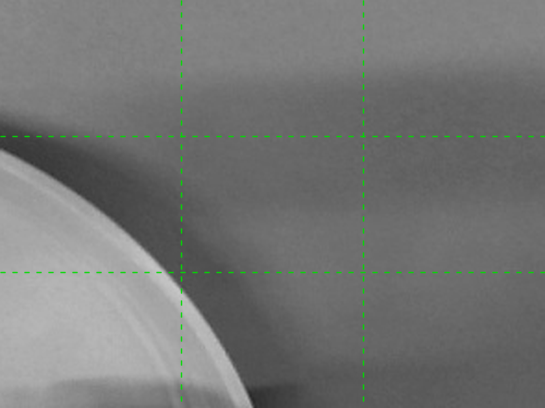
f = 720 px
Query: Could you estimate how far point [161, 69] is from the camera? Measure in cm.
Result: 15.8
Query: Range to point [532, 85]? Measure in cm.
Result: 16.3
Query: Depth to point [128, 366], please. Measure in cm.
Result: 16.6
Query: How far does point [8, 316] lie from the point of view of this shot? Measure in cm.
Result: 16.3
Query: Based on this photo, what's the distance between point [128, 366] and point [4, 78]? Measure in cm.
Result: 7.1
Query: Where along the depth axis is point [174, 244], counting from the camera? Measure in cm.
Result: 16.8
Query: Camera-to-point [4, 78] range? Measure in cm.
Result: 15.6
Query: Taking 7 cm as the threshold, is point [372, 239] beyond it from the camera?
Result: Yes
